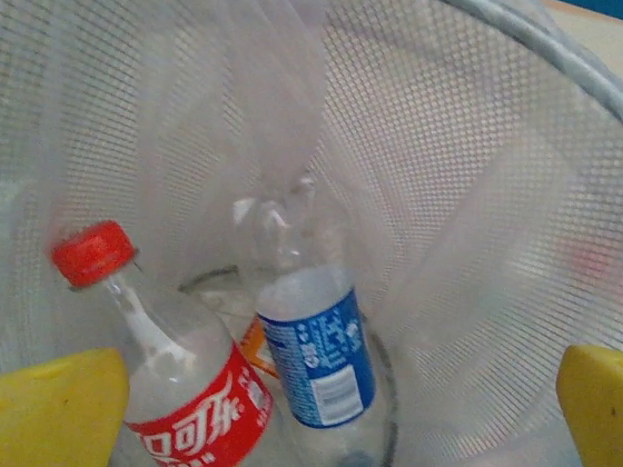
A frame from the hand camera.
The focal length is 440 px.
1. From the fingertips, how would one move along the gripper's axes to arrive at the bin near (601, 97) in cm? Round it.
Right: 9 cm; up: 4 cm; forward: 8 cm.
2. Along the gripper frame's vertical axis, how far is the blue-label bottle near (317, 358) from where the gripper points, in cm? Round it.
Down: 10 cm.
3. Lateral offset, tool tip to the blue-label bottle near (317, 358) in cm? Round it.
Left: 1 cm.
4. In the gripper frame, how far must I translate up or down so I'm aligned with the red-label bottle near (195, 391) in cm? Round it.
Down: 9 cm.
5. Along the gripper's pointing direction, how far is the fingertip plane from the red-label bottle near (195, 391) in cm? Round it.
About 7 cm.
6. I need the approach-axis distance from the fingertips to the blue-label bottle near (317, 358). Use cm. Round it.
About 11 cm.
